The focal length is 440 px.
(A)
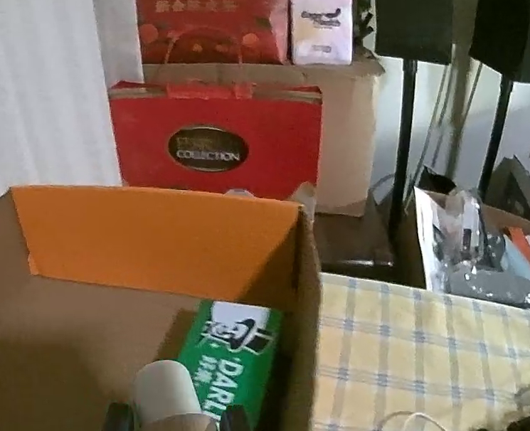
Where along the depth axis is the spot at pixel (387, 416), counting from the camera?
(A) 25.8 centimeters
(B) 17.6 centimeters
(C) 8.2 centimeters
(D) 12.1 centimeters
(A)
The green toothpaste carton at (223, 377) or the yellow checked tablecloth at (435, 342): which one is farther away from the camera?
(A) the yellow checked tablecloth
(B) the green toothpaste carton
(A)
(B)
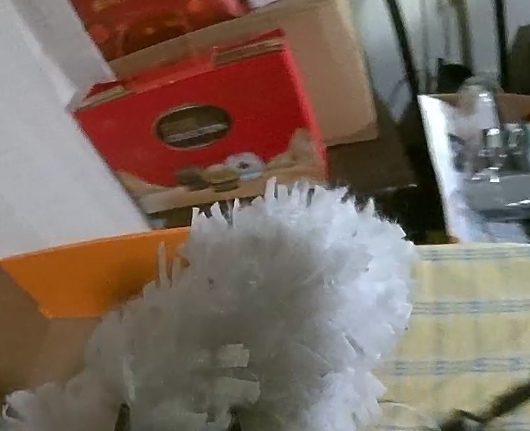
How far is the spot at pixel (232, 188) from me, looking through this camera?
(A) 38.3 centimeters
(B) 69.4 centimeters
(B)
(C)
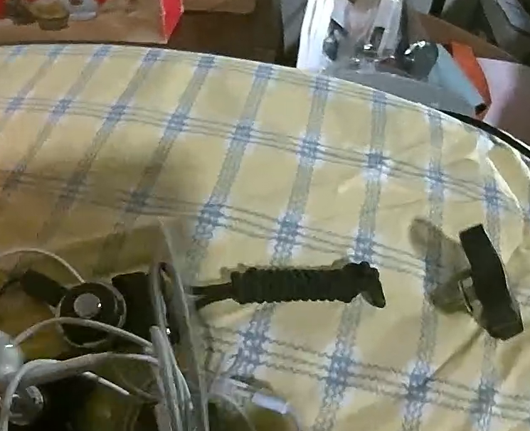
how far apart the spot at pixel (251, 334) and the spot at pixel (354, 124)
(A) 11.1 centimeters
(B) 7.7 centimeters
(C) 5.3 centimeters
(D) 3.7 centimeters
(A)
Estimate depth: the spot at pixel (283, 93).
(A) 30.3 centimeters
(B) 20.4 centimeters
(B)
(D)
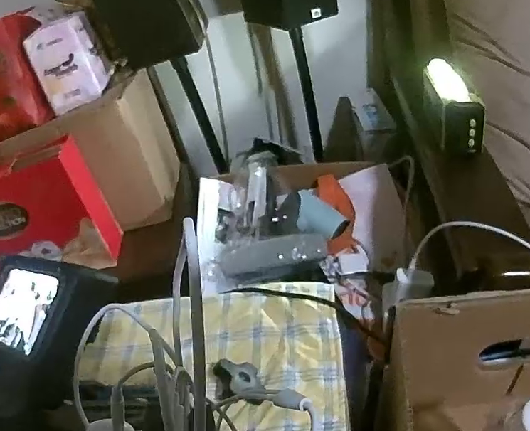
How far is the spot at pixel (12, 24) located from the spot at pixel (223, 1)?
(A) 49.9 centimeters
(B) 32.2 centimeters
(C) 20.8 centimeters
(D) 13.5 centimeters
(A)
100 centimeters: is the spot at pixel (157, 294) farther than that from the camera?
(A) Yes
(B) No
(B)
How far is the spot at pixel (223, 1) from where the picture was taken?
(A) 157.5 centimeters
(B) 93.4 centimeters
(B)
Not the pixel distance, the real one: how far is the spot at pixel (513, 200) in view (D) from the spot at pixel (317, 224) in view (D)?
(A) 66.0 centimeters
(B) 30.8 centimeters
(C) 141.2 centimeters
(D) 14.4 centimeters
(B)
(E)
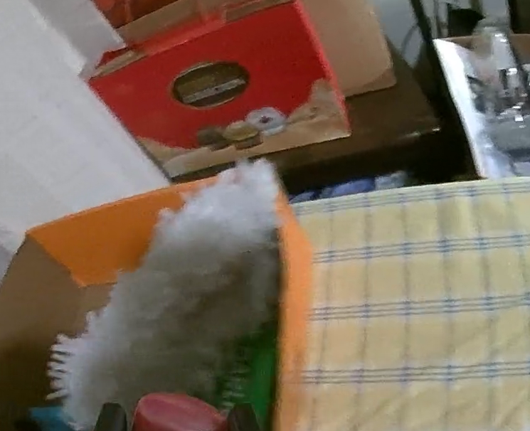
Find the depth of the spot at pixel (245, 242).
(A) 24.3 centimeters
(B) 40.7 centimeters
(A)
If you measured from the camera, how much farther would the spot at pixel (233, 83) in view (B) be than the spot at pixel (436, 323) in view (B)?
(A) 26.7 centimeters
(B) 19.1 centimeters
(A)
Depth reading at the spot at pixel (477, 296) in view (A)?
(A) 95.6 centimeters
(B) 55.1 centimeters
(B)
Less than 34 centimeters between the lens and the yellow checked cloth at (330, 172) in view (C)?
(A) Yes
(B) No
(A)
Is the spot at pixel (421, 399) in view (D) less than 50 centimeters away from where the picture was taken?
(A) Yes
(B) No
(A)
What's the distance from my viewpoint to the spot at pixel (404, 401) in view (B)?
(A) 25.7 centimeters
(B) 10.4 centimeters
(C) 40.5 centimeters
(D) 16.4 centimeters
(A)
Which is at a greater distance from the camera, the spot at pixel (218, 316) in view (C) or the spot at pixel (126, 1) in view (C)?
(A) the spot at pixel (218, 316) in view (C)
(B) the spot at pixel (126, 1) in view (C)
(B)
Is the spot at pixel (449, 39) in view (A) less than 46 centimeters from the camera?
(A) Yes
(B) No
(B)
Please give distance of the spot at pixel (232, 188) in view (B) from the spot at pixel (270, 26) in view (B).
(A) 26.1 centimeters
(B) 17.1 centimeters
(A)
